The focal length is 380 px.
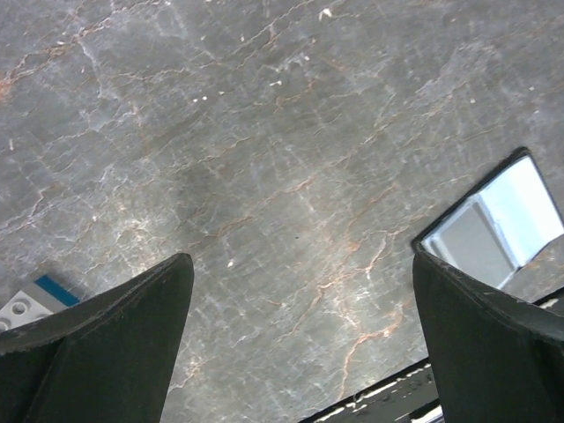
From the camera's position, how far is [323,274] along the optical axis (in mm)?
333

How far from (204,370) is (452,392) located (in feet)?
0.830

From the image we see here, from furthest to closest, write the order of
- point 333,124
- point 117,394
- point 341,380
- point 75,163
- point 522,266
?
point 522,266 → point 341,380 → point 333,124 → point 75,163 → point 117,394

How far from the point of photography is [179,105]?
0.295m

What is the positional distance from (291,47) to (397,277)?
8.76 inches

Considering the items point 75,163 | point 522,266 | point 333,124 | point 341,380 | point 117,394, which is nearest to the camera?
point 117,394

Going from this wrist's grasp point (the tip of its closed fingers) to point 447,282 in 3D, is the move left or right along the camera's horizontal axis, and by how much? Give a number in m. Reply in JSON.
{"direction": "right", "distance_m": 0.041}

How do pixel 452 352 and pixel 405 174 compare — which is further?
pixel 405 174

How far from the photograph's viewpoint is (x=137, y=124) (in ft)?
0.951

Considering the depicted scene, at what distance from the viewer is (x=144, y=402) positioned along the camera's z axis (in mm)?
107

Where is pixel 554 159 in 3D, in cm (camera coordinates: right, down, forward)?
(28.5, -5.5, 37.8)

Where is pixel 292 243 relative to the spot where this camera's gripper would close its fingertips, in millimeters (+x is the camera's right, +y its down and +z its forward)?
(1, 8, 175)

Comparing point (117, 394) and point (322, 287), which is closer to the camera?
point (117, 394)

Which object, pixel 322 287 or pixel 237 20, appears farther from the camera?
pixel 322 287

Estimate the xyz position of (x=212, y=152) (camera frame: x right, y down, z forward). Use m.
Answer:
(-0.054, -0.047, 0.303)

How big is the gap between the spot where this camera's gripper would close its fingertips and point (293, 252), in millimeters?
177

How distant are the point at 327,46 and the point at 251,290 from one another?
0.699 feet

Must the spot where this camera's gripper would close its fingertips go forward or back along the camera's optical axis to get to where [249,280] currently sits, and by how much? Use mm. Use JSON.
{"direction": "forward", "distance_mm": 171}

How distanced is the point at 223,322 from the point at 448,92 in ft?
0.943

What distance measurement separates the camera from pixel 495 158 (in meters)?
0.361

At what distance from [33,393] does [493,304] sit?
0.314 feet

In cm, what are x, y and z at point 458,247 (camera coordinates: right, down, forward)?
(16.7, 3.4, 34.8)

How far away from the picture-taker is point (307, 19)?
0.310m

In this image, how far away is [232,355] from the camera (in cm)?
32.2

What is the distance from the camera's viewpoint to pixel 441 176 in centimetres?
35.0

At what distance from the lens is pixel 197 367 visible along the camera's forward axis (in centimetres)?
31.7

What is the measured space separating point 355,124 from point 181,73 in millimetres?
147
